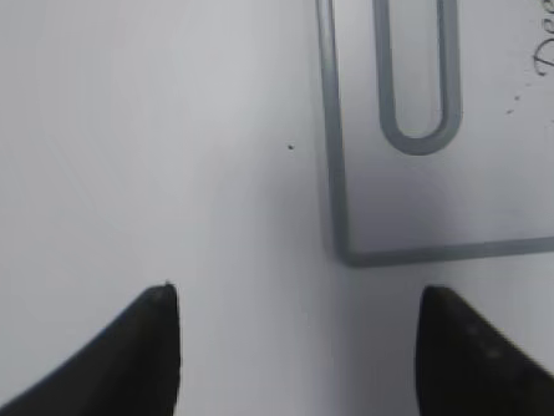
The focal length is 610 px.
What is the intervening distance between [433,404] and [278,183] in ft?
0.71

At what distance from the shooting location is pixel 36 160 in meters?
0.33

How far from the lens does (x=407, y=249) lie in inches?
12.58

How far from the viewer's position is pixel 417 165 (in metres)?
0.31

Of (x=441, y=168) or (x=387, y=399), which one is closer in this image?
(x=441, y=168)

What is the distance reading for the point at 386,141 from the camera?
0.31 m

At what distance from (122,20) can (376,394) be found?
0.784 ft

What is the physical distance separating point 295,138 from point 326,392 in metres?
0.14

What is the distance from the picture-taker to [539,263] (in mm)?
321

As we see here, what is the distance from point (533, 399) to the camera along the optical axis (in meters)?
0.08

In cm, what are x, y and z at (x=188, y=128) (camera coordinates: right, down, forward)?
(-4.6, -4.1, 31.8)

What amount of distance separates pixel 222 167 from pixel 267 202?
0.098ft

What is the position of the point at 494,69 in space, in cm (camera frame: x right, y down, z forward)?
(10.8, -6.9, 29.8)

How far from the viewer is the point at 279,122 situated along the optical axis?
12.35 inches

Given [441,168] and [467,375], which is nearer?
[467,375]

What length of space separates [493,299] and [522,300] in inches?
0.58

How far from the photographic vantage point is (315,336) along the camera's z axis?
335mm

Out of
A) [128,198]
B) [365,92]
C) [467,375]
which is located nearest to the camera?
[467,375]

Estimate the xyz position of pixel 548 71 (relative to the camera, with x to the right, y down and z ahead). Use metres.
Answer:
(0.134, -0.067, 0.297)

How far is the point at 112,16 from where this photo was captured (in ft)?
1.01

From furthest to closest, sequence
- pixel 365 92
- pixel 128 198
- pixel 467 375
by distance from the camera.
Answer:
pixel 128 198
pixel 365 92
pixel 467 375

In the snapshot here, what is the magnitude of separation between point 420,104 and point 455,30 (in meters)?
0.04

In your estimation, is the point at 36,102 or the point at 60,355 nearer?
the point at 36,102
